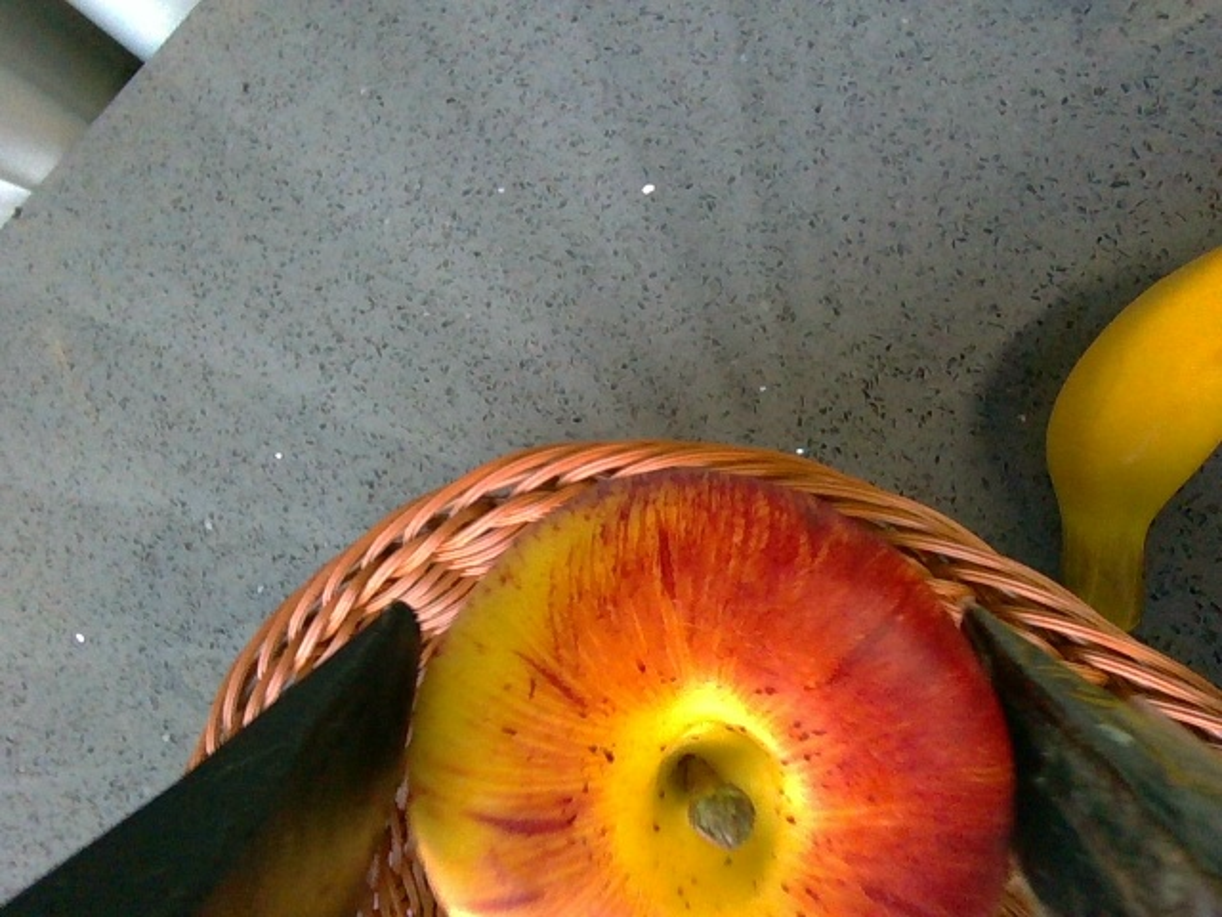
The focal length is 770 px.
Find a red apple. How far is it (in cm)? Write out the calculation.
Pixel: (701, 702)
Endpoints: (421, 694), (991, 694)
Size in pixels = 991 - 421 = 570 px
Real size ≈ 6.4 cm
Distance = focal length × real size / size in pixels = 770 × 6.4 / 570 = 8.6 cm
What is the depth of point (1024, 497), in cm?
20.8
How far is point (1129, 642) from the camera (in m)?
0.139
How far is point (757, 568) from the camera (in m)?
0.080
